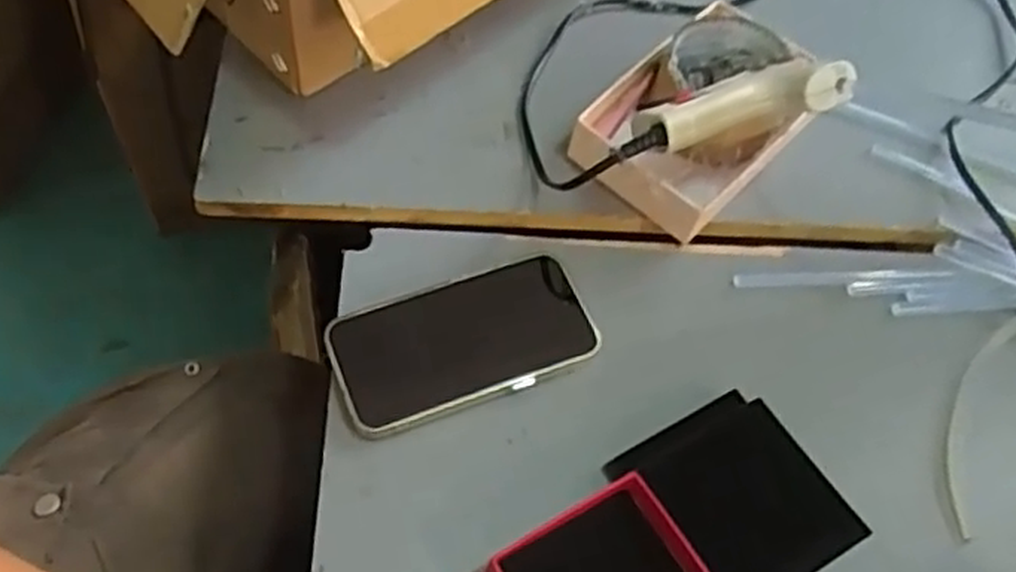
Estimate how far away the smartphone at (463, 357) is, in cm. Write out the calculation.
Edges: (335, 385), (581, 303)
True size parallel to the image plane: about 14.8 cm
Apparent size = sqrt((581 - 335)^2 + (385 - 303)^2) = 259 px
Focal length: about 870 px
Depth = focal length * true size / apparent size = 870 * 14.8 / 259 = 49.7 cm
